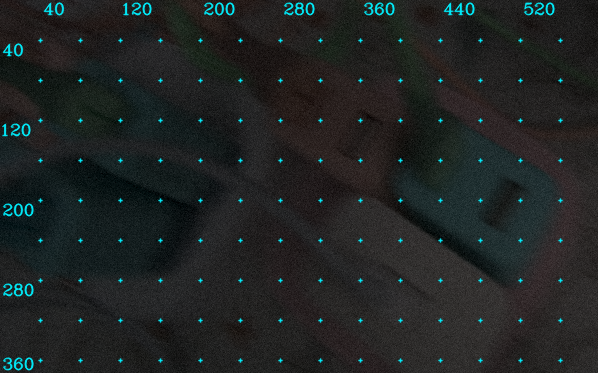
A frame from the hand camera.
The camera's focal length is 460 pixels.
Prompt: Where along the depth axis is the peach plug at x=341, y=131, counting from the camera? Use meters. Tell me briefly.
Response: Maybe 0.130 m.

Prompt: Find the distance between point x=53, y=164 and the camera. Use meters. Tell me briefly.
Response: 0.164 m.

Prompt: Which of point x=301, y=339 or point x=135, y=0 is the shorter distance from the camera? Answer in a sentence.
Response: The closer one is point x=301, y=339.

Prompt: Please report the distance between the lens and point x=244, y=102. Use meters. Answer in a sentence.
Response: It's roughly 0.207 m from the lens.

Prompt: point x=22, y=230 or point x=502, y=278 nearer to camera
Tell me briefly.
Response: Should be point x=502, y=278.

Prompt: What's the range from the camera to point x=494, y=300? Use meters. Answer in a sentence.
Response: The depth is 0.091 m.

